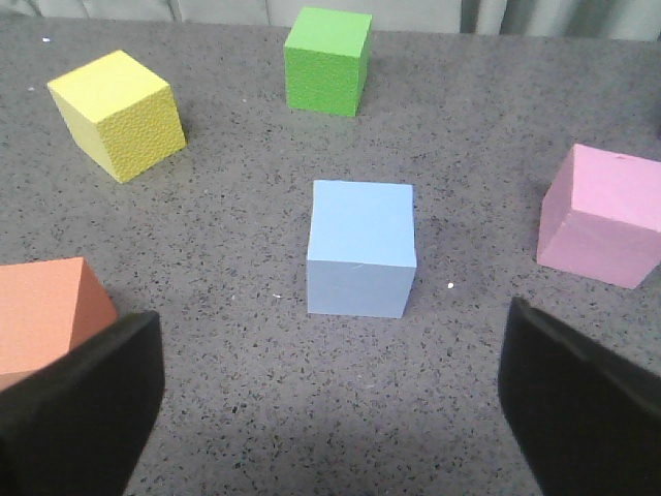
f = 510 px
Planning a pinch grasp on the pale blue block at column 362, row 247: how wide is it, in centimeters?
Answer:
5.8 cm.
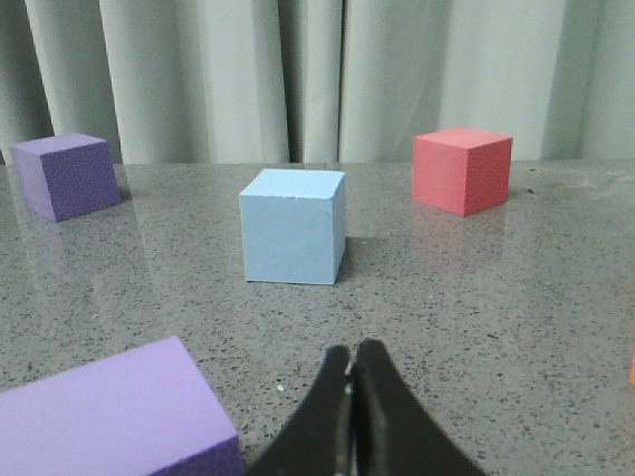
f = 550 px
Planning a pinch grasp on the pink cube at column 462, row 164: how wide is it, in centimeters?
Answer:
8.4 cm.
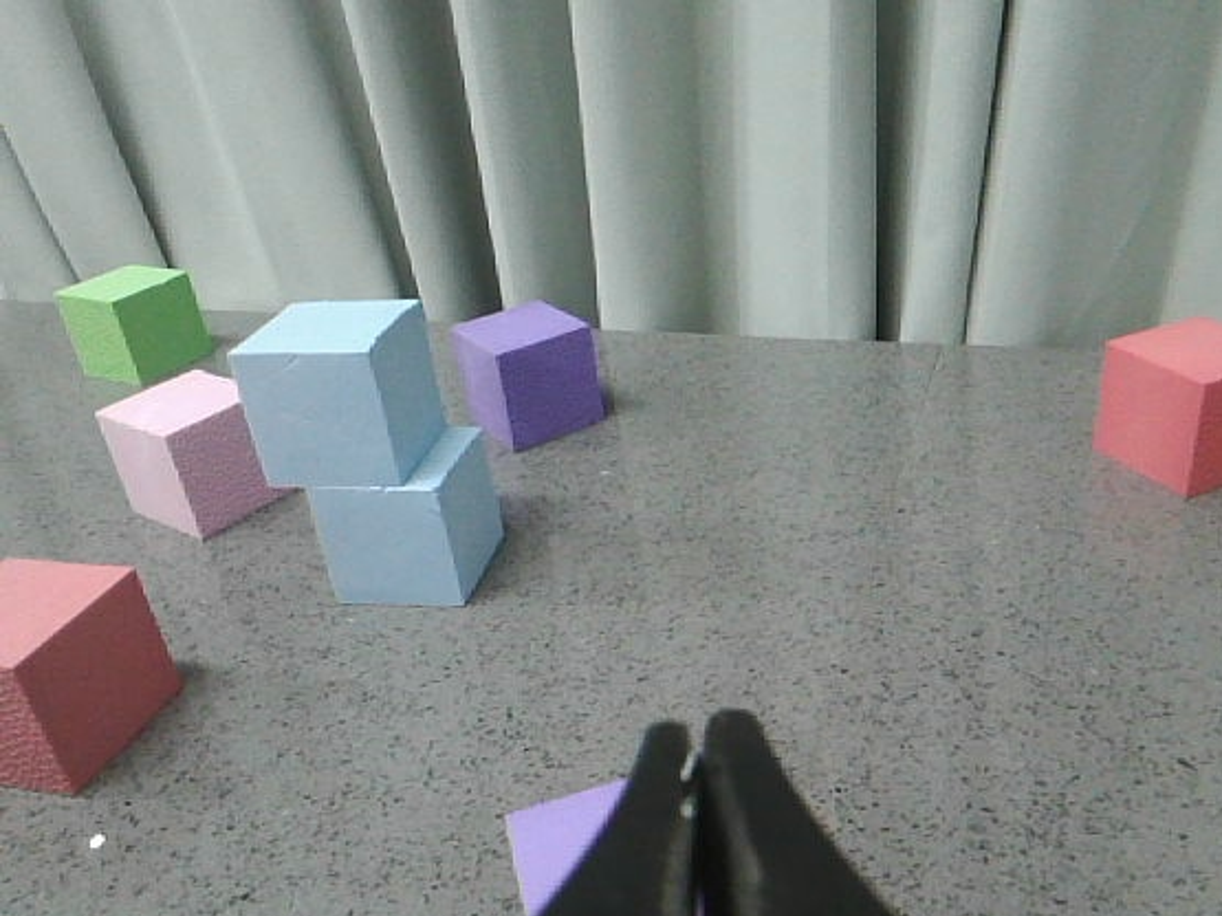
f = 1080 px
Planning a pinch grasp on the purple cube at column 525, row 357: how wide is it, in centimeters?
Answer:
7.7 cm.
